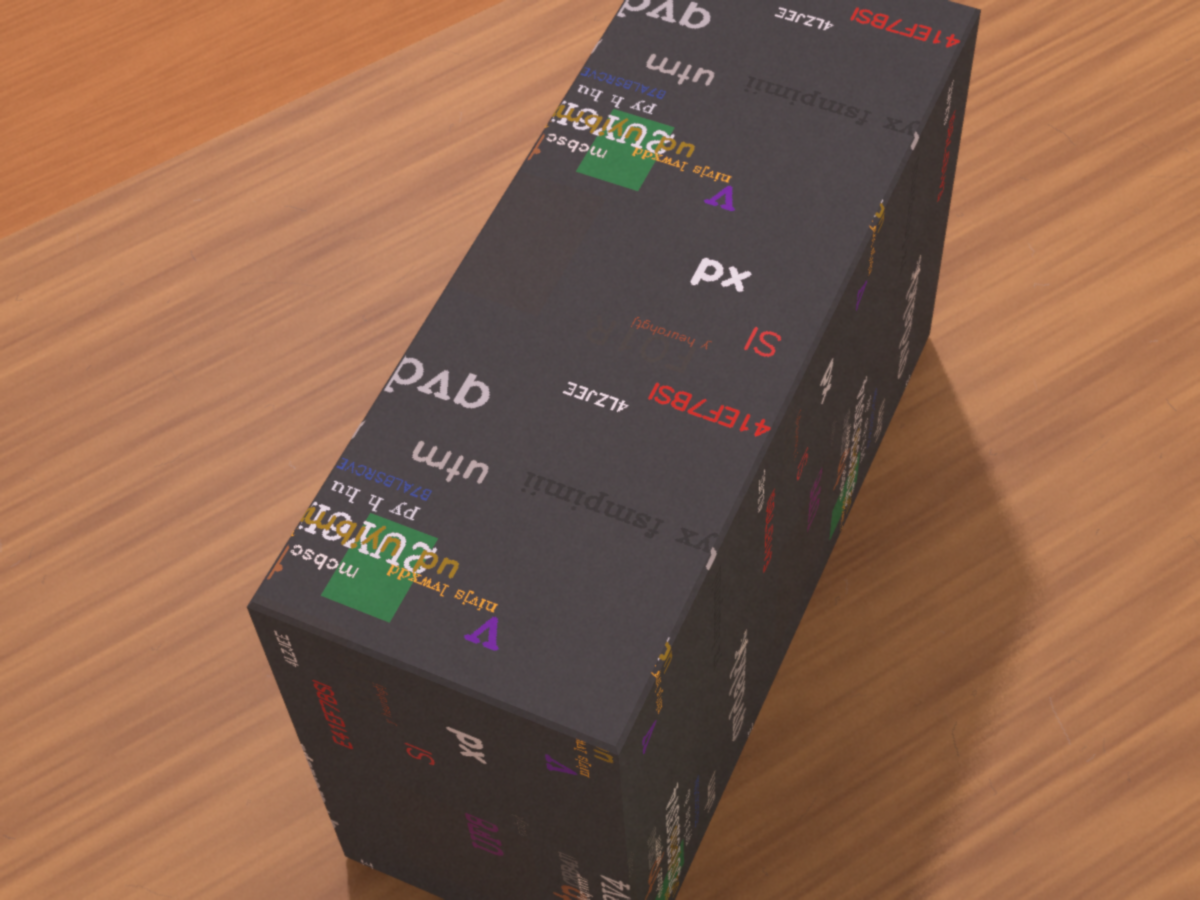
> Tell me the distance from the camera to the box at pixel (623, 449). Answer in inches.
Approximately 12.0 inches.
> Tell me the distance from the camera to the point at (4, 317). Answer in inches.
Approximately 17.7 inches.
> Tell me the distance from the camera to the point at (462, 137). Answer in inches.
Approximately 18.7 inches.
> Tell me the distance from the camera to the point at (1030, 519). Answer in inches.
Approximately 16.1 inches.
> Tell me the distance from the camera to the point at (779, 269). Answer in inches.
Approximately 12.7 inches.
